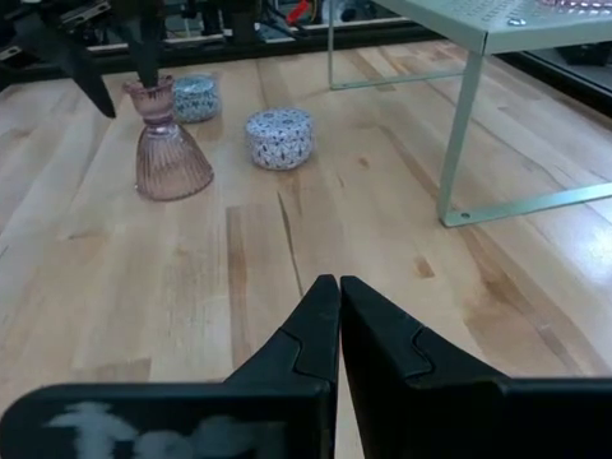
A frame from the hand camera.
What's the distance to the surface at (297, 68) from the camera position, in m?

In this image, the depth of the surface at (297, 68) is roughly 0.62 m.

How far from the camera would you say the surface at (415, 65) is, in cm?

The surface at (415, 65) is at a depth of 60 cm.

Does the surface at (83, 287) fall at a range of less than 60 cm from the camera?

Yep.

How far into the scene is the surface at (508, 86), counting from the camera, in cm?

The camera is separated from the surface at (508, 86) by 52 cm.

